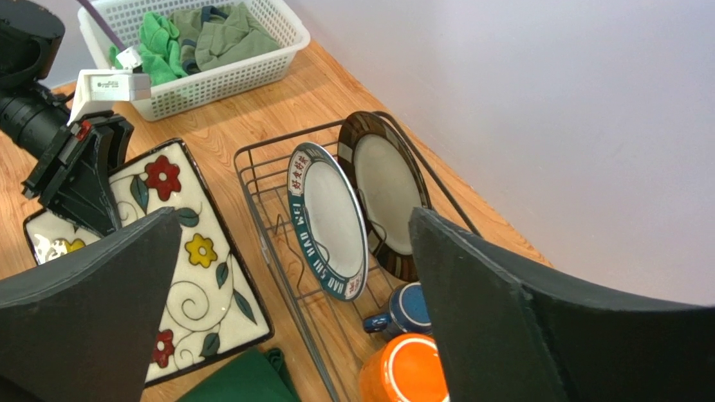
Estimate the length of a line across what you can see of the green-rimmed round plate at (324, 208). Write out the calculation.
Physical size ≈ 19.6 cm
Edge pixels: (304, 142), (351, 299)
Size in the image = √((351 - 304)² + (299 - 142)²) = 164 px
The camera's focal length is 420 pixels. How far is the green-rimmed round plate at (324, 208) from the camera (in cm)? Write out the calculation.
Distance = focal length × physical size / size in the image = 420 × 19.6 / 164 = 50.2 cm
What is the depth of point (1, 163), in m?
0.64
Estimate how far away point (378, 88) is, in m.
0.80
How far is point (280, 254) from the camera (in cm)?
60.0
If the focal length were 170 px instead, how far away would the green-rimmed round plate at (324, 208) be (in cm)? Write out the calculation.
Distance = focal length × physical size / size in the image = 170 × 19.6 / 164 = 20.3 cm
